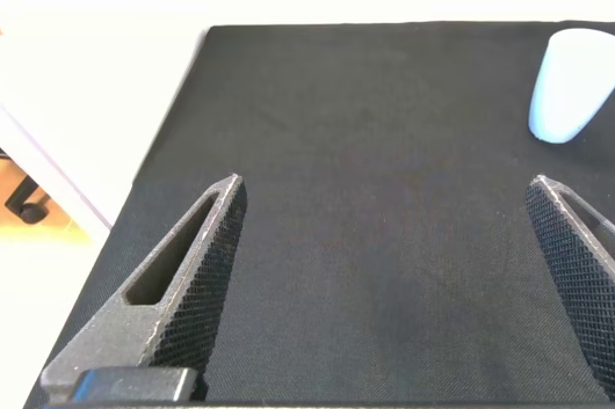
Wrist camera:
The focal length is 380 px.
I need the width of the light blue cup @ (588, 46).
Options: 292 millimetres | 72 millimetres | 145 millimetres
72 millimetres
